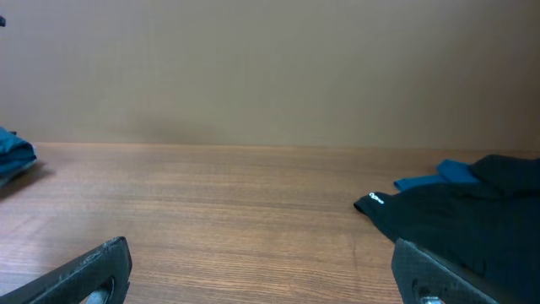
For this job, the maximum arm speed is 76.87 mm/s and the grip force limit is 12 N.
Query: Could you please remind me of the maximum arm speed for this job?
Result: 76.87 mm/s
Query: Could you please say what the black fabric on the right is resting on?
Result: The black fabric is resting on a brown wooden surface.
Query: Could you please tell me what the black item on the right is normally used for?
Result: Wearing as clothing
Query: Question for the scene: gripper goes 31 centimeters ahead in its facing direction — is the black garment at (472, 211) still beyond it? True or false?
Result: False
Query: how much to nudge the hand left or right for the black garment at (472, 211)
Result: Right by 28.9 centimeters
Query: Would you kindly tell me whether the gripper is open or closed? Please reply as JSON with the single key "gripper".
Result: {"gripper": "open"}
